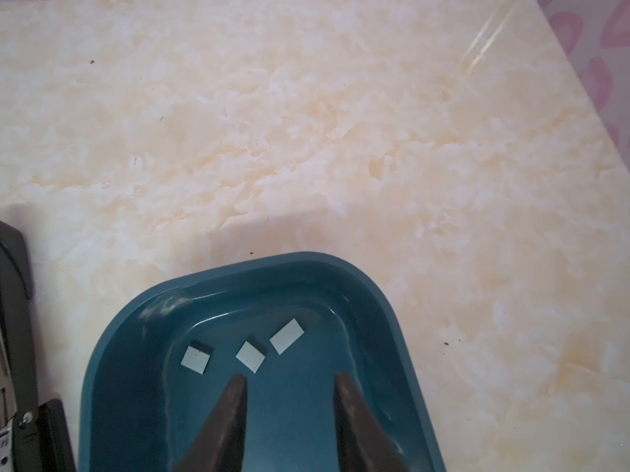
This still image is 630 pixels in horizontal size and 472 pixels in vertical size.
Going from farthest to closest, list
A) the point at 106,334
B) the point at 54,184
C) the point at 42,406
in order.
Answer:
the point at 54,184 → the point at 42,406 → the point at 106,334

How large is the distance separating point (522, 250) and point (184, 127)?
0.322 metres

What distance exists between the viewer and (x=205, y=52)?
0.275 metres

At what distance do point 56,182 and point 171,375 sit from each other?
0.631 feet

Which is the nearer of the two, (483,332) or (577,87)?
(483,332)

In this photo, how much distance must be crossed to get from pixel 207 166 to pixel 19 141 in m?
0.180

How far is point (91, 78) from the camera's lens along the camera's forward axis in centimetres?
25.0

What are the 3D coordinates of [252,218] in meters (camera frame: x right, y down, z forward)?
(-0.055, -0.014, 0.226)

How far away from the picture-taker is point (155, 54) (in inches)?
10.54

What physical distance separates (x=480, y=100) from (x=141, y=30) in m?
0.372

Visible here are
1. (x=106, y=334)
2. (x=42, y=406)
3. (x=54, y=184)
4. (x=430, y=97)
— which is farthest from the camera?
(x=430, y=97)

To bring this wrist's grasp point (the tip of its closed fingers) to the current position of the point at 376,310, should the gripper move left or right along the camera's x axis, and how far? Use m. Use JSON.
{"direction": "right", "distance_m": 0.045}

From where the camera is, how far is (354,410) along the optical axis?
75 millimetres

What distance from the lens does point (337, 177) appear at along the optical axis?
0.813ft

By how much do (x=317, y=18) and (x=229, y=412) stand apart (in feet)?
1.209

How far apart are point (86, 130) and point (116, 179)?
62 mm

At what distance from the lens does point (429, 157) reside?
266 millimetres

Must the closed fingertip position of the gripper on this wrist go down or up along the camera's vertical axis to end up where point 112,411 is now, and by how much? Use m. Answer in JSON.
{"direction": "down", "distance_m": 0.038}

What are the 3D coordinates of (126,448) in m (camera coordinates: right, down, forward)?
(-0.106, 0.111, 0.138)

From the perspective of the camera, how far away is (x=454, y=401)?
201mm

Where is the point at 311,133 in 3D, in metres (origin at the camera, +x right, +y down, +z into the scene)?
(-0.005, -0.094, 0.259)

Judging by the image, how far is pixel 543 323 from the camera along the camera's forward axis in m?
0.228

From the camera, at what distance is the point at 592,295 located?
0.793 ft

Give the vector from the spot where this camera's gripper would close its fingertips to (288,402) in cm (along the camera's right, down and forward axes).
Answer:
(-0.8, 5.8, 9.0)

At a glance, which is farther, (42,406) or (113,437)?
(42,406)

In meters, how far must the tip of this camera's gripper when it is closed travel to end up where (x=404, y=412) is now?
0.092
